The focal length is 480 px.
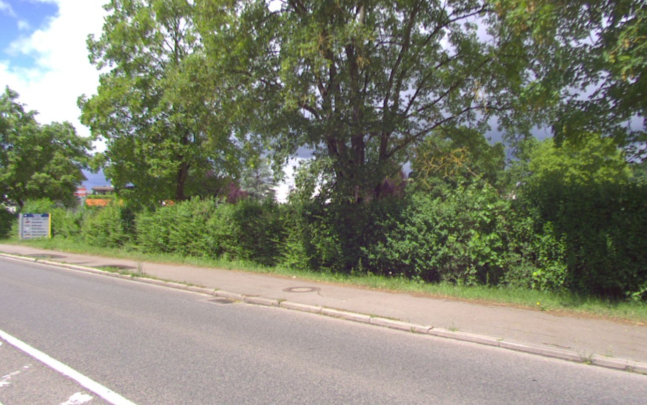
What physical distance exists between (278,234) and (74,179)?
23778 mm

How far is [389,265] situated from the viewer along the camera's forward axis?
1166 cm

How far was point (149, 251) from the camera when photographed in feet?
64.8

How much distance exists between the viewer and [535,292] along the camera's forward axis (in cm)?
838

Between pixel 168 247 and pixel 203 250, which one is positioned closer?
pixel 203 250

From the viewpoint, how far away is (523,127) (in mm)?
12815

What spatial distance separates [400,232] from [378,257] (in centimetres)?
80

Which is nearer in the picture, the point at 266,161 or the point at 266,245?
the point at 266,161

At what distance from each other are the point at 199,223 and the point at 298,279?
22.2ft

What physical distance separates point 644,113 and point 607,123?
1.14 m

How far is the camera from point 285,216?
1380 centimetres

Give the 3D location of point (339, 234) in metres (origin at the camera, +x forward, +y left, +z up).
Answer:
(12.47, -0.43, -0.81)

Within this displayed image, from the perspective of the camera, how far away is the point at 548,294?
8.37 meters

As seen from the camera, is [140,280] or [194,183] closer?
[140,280]

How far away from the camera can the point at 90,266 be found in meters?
15.5

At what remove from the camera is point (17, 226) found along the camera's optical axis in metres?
31.1

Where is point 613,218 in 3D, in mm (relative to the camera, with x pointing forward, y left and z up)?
(8397, -5095, -270)

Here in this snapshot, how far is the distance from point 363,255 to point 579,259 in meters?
4.97

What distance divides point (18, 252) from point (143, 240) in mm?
6647

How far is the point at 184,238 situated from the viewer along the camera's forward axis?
17.8 metres

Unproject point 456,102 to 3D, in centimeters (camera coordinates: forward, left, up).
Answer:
(1428, -395, 288)

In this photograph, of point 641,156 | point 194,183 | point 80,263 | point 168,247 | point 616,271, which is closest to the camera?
point 616,271

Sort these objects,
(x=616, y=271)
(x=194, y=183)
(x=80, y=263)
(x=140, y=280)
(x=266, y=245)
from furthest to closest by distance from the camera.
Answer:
(x=194, y=183) → (x=80, y=263) → (x=266, y=245) → (x=140, y=280) → (x=616, y=271)
